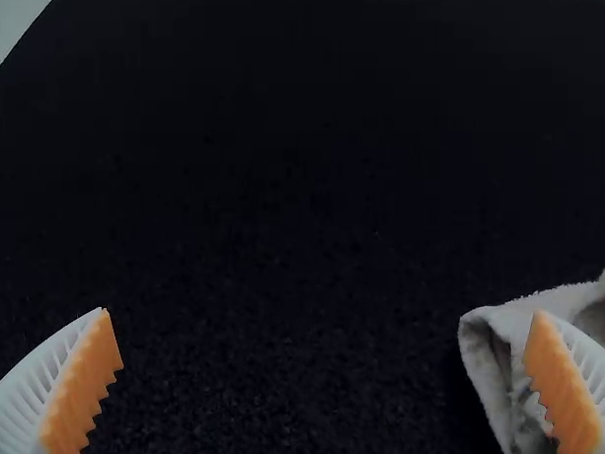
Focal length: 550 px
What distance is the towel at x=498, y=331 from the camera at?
0.175 m
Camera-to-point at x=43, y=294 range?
0.205 m
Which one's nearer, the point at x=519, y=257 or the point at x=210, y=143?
the point at x=519, y=257
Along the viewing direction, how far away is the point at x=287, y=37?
0.391 m
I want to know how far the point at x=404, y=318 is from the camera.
0.207 m
